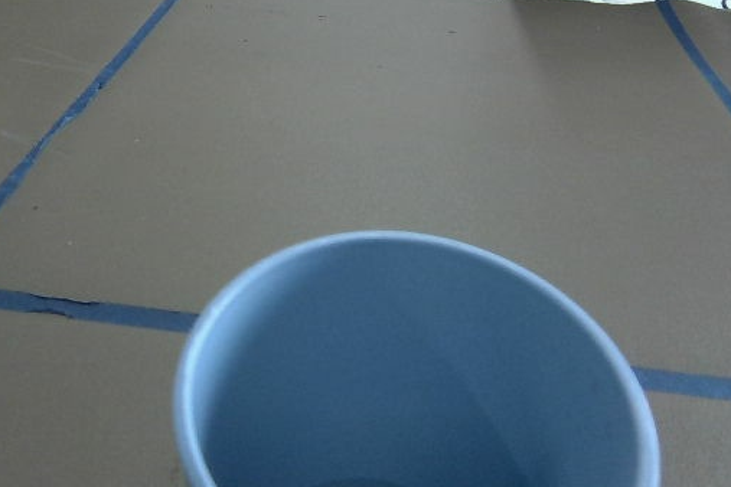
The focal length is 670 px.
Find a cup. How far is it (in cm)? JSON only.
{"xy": [385, 376], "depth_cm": 16.1}
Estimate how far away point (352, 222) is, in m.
0.316
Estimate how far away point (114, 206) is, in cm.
31.9
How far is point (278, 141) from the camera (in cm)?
37.3
